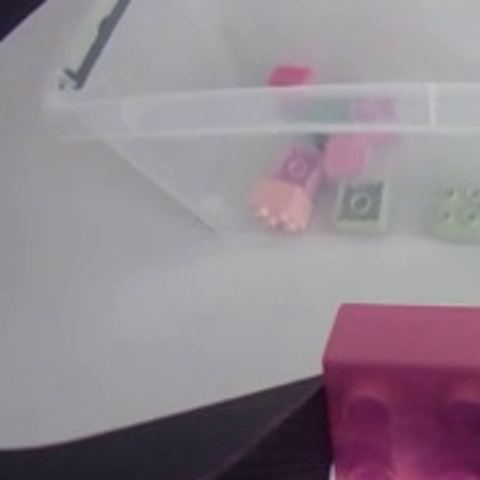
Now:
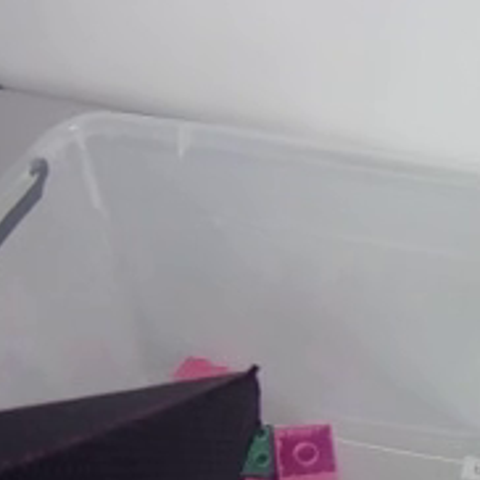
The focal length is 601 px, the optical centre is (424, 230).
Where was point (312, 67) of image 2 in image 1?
out of view
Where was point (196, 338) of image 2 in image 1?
[280, 53]
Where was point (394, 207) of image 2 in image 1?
out of view
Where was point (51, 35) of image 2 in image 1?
out of view
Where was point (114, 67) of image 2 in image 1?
out of view
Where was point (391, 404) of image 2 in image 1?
[435, 70]
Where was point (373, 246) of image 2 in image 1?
out of view
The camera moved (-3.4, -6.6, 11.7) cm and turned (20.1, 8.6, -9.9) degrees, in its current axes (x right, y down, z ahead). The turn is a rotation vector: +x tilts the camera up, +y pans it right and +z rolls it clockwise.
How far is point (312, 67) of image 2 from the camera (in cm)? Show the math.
Match in image 1: out of view, so can't triangulate
Depth by eye ~ 51.3 cm
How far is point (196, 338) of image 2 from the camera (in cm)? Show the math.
Match in image 1: (280, 53)
Lens distortion: too large to triangulate
Depth by eye ~ 32.8 cm
